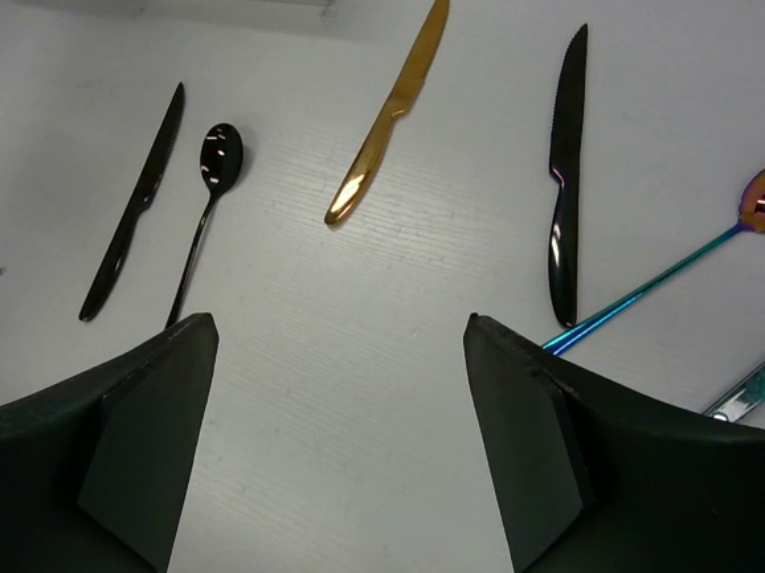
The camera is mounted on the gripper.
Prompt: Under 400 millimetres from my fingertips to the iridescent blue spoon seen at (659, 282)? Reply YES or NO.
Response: YES

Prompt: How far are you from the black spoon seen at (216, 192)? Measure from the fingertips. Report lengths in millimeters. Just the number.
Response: 280

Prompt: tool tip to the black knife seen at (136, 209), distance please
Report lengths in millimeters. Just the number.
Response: 323

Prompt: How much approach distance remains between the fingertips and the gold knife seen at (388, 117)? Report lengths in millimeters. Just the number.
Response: 247

